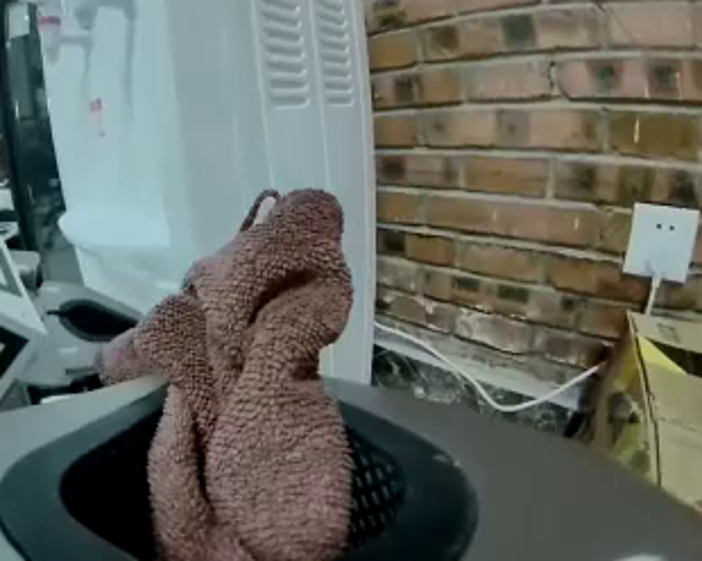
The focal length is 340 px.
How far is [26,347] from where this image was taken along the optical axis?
0.110 m

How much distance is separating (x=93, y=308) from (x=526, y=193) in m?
0.511

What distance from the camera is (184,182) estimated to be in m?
0.181

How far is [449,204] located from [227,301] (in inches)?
18.98

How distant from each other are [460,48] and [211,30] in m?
0.378

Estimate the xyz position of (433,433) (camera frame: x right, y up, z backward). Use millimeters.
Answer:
(20, -35, -82)

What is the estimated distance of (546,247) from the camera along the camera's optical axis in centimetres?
47.5

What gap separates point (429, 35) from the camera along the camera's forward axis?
42.0 cm

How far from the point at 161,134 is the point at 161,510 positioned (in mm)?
192

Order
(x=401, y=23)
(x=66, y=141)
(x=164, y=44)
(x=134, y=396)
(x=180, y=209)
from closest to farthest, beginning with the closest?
(x=134, y=396) < (x=164, y=44) < (x=180, y=209) < (x=66, y=141) < (x=401, y=23)

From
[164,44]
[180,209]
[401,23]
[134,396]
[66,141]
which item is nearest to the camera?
[134,396]

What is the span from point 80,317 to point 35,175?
85.3 cm

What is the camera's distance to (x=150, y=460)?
0.254 ft

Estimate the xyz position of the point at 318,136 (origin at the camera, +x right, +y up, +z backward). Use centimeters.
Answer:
(-2.5, 13.1, -29.6)

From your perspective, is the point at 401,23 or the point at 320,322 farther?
the point at 401,23

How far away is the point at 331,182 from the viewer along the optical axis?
0.330 metres

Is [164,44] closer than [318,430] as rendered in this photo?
No

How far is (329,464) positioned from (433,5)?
53.8 cm

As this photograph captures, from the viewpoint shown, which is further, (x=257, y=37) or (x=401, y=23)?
(x=401, y=23)

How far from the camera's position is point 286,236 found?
9.5 cm

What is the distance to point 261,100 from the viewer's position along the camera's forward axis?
222mm

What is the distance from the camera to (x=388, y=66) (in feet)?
1.540

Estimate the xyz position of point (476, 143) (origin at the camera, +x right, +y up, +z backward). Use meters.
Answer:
(0.183, 0.181, -0.463)
